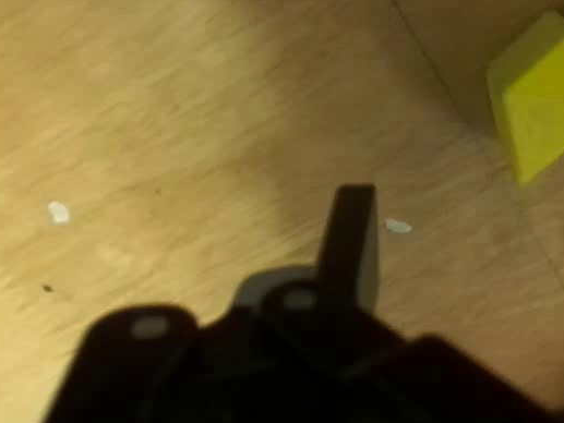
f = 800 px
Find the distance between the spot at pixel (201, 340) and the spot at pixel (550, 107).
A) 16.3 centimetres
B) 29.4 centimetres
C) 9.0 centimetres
C) 9.0 centimetres

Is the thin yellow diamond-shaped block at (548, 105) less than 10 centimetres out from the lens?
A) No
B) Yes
A) No

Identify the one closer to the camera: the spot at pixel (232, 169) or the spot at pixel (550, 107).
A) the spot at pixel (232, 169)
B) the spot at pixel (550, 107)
B) the spot at pixel (550, 107)

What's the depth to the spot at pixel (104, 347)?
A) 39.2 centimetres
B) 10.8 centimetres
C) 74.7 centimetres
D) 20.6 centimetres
B) 10.8 centimetres

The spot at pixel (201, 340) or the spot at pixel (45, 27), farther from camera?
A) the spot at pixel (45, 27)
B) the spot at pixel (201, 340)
A) the spot at pixel (45, 27)

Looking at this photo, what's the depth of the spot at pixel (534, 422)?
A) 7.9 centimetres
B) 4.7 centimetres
A) 7.9 centimetres

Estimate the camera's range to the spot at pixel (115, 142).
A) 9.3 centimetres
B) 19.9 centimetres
B) 19.9 centimetres

